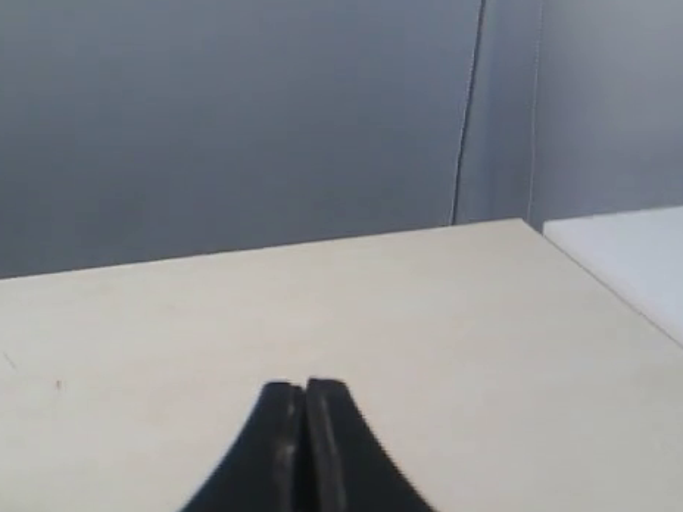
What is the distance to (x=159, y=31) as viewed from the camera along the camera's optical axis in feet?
2.676

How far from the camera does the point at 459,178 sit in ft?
3.273

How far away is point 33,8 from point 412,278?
50.9 centimetres

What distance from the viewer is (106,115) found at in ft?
2.760

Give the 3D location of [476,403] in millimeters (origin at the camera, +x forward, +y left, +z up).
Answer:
(486, -88, -97)

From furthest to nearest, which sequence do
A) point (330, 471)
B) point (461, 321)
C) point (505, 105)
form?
point (505, 105), point (461, 321), point (330, 471)

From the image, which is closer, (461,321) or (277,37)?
(461,321)

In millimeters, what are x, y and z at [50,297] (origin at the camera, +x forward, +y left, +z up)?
(614, 249, -36)

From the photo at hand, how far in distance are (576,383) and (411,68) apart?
0.519 m

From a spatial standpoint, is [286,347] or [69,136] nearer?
[286,347]

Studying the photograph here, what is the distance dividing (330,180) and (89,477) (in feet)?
1.931

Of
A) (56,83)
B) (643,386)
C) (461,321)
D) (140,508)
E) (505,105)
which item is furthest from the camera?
(505,105)

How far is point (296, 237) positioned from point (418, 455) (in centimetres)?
56.2

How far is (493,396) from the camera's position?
49.2 centimetres

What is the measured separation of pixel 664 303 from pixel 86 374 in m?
0.447

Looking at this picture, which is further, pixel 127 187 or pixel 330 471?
pixel 127 187

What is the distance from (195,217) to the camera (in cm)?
92.5

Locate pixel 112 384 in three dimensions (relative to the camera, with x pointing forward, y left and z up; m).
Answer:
(0.504, 0.160, -0.090)

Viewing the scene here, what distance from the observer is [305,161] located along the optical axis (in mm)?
929

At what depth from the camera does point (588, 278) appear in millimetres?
640

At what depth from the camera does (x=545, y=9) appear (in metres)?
0.914

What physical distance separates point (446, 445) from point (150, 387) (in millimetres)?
204

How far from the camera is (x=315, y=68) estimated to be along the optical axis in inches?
34.54
